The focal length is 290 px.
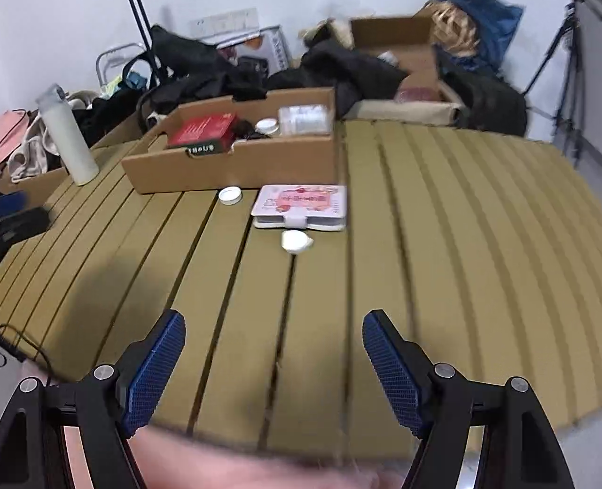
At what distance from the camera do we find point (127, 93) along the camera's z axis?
0.659m

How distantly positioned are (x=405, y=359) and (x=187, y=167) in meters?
0.362

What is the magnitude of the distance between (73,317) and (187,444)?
0.699 ft

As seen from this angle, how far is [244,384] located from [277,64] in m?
0.927

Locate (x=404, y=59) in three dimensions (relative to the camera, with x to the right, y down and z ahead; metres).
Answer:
(0.259, -0.436, 0.559)

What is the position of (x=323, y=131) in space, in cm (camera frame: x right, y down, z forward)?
(3.8, -18.3, 44.5)

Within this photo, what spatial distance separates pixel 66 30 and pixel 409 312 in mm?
1553

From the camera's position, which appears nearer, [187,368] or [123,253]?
[187,368]

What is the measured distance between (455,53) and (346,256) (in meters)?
0.848

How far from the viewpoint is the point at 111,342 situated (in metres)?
0.237

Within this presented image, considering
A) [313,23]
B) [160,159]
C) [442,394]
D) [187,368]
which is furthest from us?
[313,23]

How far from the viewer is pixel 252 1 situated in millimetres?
717

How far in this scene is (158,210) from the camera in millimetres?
375

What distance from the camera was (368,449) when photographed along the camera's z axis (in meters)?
0.172

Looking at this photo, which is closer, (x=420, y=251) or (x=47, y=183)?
(x=420, y=251)

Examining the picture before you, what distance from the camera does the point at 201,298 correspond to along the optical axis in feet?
0.898

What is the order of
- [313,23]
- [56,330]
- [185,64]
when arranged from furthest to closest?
[313,23]
[185,64]
[56,330]

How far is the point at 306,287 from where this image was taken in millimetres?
276

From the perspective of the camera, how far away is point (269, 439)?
0.183m

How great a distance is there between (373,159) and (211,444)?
1.353ft

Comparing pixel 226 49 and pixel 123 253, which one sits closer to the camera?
pixel 123 253

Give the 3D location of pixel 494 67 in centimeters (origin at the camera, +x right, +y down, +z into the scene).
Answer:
(63.1, -54.3, 63.2)

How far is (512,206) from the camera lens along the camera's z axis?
0.327 meters
